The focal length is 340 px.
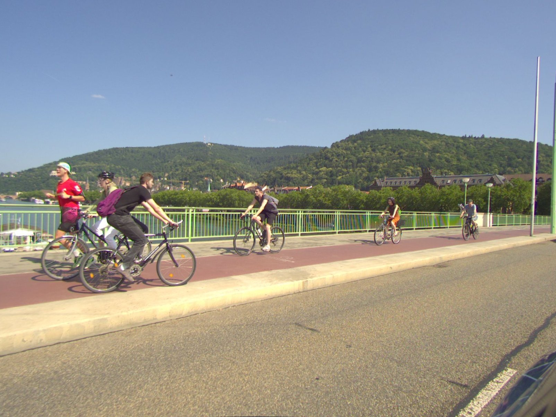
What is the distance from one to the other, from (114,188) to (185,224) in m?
5.66

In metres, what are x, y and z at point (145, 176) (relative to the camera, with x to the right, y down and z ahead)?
(-2.00, -0.47, 5.08)

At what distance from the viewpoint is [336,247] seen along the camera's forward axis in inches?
428

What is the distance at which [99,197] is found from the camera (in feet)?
15.3

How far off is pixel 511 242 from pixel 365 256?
9603 mm

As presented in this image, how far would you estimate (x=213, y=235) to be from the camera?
11053mm

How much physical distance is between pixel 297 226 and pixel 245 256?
584 centimetres

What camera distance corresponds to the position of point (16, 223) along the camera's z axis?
7.43 meters

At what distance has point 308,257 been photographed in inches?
337

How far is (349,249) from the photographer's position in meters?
10.5

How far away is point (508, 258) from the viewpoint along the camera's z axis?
1179 centimetres

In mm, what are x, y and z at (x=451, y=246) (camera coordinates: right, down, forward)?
(6100, 1290, 12589)

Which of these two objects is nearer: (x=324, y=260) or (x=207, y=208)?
(x=324, y=260)

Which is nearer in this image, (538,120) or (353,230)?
(353,230)

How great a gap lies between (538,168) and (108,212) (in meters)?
23.3

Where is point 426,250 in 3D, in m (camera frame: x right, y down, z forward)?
(4.67, 1.27, 11.27)

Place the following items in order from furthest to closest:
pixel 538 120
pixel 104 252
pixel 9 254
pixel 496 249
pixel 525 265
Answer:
1. pixel 538 120
2. pixel 496 249
3. pixel 525 265
4. pixel 9 254
5. pixel 104 252

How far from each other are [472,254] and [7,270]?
505 inches

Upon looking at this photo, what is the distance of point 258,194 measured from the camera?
8.72 m

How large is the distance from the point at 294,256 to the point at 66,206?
512cm

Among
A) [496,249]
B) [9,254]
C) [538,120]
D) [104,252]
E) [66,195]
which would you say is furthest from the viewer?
[538,120]

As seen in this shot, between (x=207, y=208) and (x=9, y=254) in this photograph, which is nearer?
(x=9, y=254)

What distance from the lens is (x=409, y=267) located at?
9.03 meters
